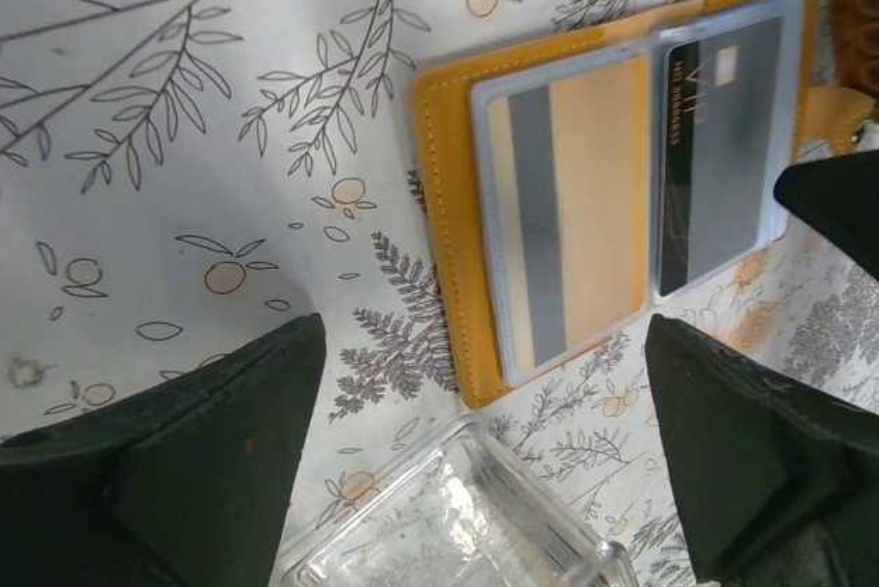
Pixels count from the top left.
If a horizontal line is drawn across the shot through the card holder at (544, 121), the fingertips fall below it.
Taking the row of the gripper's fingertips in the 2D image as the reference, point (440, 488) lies below it.
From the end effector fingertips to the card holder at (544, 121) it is 2.2 inches.
